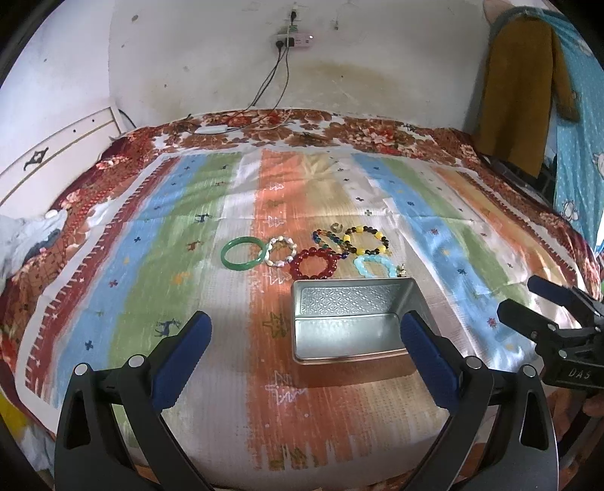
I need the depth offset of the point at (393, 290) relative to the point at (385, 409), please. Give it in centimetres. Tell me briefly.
Around 6.9 cm deeper.

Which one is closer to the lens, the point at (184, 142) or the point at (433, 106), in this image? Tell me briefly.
Going with the point at (184, 142).

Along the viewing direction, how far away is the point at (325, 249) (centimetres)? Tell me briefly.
Around 37.1 cm.

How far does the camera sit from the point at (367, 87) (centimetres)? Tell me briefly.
91.3 cm from the camera.

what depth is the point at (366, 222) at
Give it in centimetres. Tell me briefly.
Roughly 43.9 cm from the viewpoint.

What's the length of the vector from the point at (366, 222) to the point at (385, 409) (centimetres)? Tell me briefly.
They're about 33.5 cm apart.

